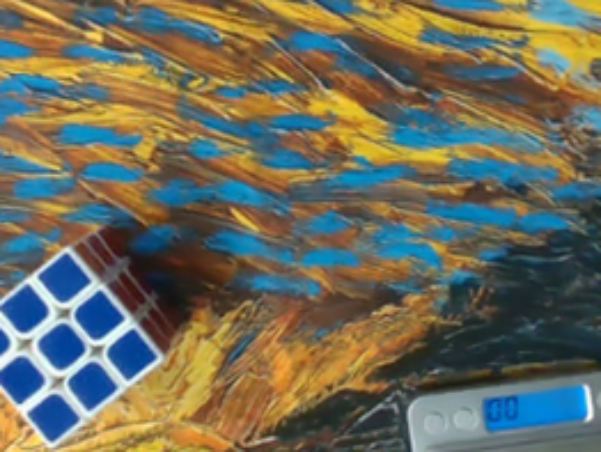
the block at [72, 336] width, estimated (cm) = 6.6
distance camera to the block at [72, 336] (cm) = 37.6
